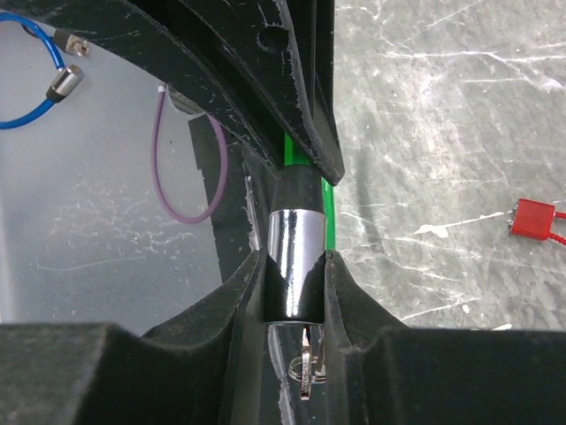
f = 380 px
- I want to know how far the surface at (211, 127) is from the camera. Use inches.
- Close to 19.1 in.
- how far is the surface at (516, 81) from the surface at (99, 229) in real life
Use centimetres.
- They're about 53.7 cm apart.
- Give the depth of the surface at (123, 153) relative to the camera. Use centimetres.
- Roughly 53.4 cm.
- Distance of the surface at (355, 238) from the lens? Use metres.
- Approximately 0.415 m.
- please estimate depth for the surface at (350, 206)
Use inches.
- The surface at (350, 206) sits about 16.5 in away.
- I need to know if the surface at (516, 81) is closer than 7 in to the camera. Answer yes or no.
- no
